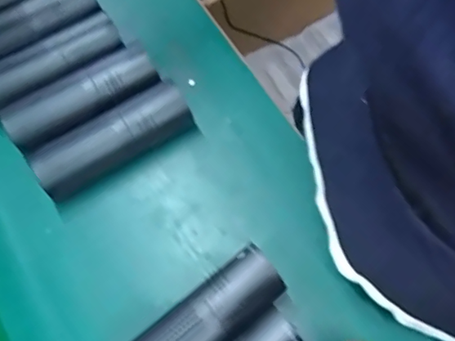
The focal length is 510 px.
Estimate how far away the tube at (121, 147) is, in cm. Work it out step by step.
Edges: (39, 182), (184, 99)
Physical span ≈ 17.5 cm
Span in the image = √((184 - 39)² + (182 - 99)²) = 167 px
Depth = focal length × physical span / span in the image = 510 × 17.5 / 167 = 53.4 cm
